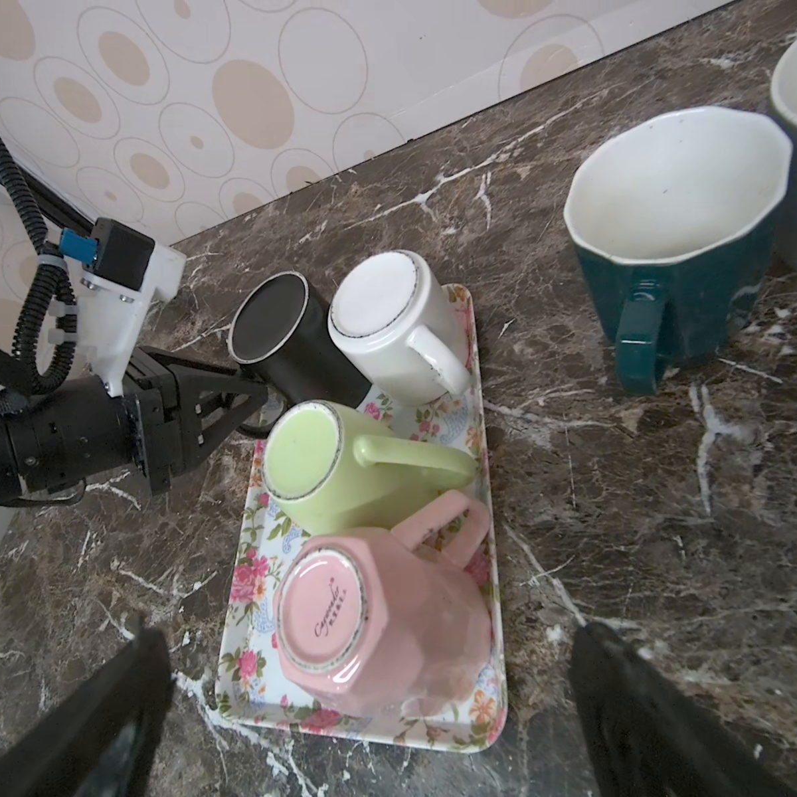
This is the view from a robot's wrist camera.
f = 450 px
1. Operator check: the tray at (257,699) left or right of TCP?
left
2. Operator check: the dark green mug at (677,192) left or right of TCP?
right
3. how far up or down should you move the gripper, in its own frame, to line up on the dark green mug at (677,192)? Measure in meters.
0.072 up
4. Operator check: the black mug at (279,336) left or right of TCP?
left
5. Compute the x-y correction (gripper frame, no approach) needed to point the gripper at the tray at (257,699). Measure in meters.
0.083 left; 0.231 down
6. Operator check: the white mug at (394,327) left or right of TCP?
right
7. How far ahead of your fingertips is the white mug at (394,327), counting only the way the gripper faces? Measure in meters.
0.213
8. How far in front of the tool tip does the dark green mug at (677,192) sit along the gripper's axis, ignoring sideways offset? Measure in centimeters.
19.6
